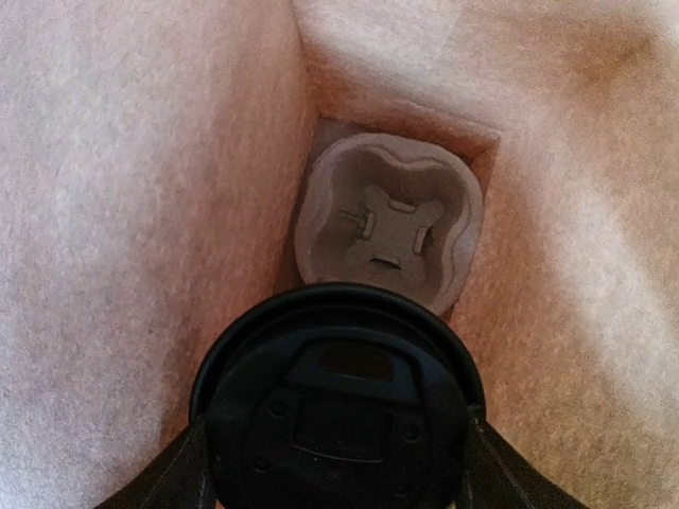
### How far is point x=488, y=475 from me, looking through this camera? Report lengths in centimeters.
It's roughly 6.8 centimeters from the lens.

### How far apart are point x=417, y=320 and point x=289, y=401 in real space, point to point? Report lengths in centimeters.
About 3.9 centimeters, straight-line.

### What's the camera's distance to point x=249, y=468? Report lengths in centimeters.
Somewhere near 8.1 centimeters.

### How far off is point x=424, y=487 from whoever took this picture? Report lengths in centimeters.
That's 8.0 centimeters.

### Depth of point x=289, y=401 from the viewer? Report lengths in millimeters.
Depth: 84 millimeters.

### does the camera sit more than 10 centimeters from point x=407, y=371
no

